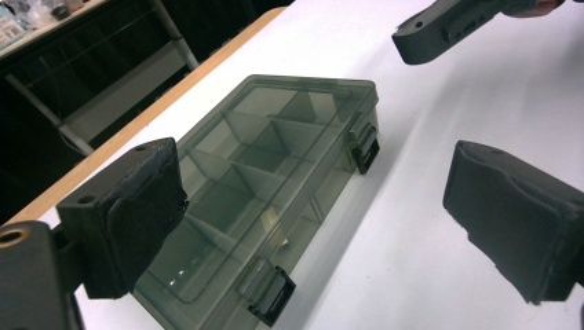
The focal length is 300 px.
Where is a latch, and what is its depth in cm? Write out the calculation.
Position in the image: (266, 286)
Edges: (251, 311), (278, 267)
Size in pixels = √((278 − 251)² + (311 − 267)²) = 52 px
Actual size ≈ 2.5 cm
Distance from the camera = focal length × actual size ÷ size in pixels = 300 × 2.5 ÷ 52 = 14.4 cm
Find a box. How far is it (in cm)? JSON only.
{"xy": [274, 150], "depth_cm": 24.3}
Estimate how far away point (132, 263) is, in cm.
7.1
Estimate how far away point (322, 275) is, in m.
0.180
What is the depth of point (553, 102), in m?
0.212
